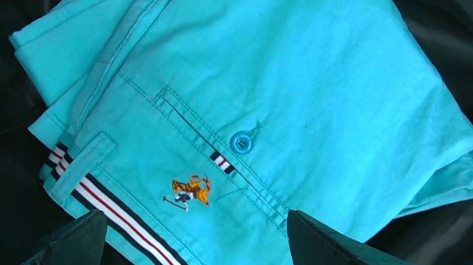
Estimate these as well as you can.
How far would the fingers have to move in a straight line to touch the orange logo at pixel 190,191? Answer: ~8.0 cm.
